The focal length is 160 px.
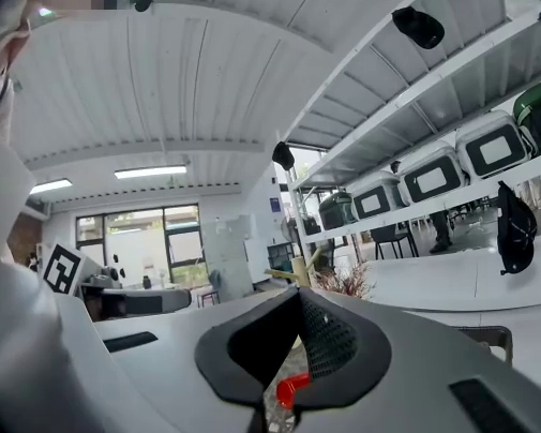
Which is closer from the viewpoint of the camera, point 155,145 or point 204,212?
point 155,145

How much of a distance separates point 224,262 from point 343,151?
350.9 centimetres

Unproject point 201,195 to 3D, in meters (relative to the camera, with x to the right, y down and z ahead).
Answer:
(-1.785, -0.526, 4.121)

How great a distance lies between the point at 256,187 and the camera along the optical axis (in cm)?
464.6

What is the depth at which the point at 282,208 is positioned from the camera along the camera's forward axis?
479.9cm

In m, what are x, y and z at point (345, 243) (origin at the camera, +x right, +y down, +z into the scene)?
(2.458, 0.933, 4.947)

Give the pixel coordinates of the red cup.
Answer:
(291,390)

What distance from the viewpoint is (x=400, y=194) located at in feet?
2.143

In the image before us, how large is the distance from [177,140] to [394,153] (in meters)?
2.857

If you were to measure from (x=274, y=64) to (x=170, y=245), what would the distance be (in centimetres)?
411.7

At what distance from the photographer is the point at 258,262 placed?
12.949 ft

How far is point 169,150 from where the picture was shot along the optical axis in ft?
7.371

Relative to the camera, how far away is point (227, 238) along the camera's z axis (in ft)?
12.585

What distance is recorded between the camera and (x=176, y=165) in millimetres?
2473

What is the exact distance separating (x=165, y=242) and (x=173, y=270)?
2.233 feet

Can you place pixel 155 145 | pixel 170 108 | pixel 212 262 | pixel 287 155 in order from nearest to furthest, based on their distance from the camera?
pixel 287 155
pixel 170 108
pixel 155 145
pixel 212 262

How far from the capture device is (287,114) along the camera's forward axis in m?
2.112

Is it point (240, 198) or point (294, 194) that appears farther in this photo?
point (240, 198)
